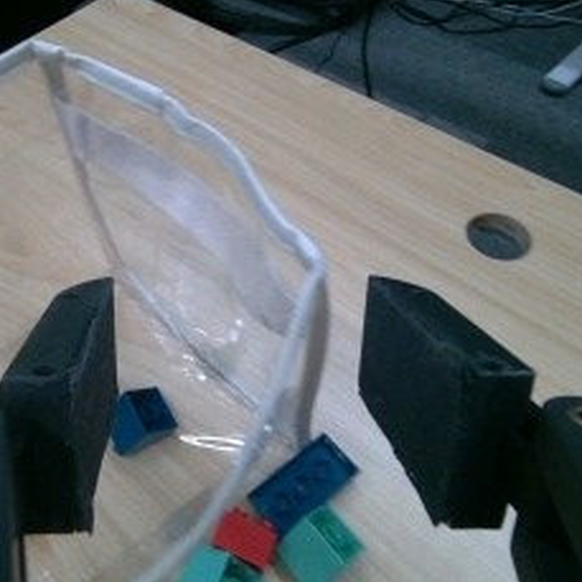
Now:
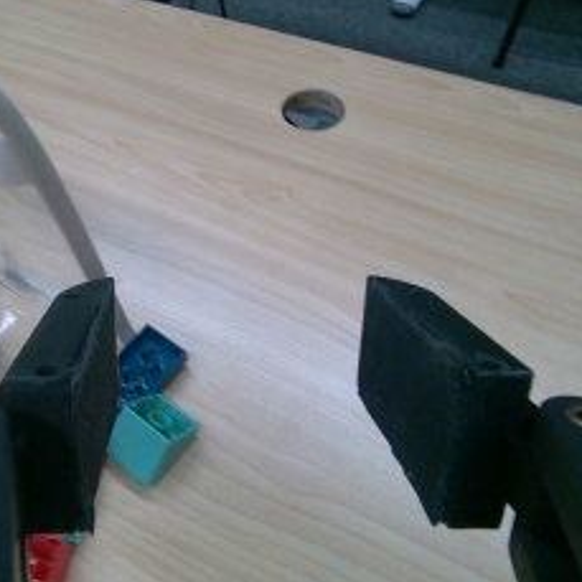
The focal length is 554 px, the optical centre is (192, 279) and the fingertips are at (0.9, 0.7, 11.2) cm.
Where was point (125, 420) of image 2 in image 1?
[305, 533]
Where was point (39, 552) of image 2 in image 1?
out of view
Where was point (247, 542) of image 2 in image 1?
out of view
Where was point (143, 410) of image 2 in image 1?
[319, 522]
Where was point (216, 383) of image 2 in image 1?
[381, 505]
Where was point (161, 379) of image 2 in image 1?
[328, 489]
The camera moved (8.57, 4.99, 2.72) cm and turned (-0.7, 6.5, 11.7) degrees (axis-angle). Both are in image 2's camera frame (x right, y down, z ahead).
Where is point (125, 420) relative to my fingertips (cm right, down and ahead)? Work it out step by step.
In image 1: (305, 533)
Lens distortion: small
With the camera's turn undone = (305, 533) rotated by (0.7, -6.5, -11.7) degrees = (288, 499)
Shift in x = 288 - 125 = 163 px
Pixels from centre = 288 - 192 = 96 px
Depth = (focal length · move right - pixels from centre · move ahead) / shift = (554 · 8.57 - 96 · 2.72) / 163 = (4747.78 - 261.12) / 163 = 4486.66 / 163 = 27.5 cm
Right of the camera = (x - centre x) · depth / focal length = (125 - 192) · 27.5 / 554 = -3.3 cm
Down from the camera = (y - centre y) · depth / focal length = (420 - 279) · 27.5 / 554 = 7.0 cm
From the fingertips = (right, down, depth) - fingertips = (-3.3, 7.0, 27.5) - (0.9, 0.7, 11.2) = (-4.2, 6.3, 16.3) cm
Would the fingertips close on that exact spot? no
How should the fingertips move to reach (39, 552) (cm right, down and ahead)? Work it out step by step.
In image 1: out of view, so can't triangulate
Depth ≈ 26.1 cm
Right of the camera ≈ -7.3 cm
Down from the camera ≈ 13.0 cm
From the fingertips = (right, down, depth) - fingertips = (-7.3, 13.0, 26.1) - (0.9, 0.7, 11.2) = (-8.2, 12.3, 14.9) cm
Would the fingertips close on that exact spot? no
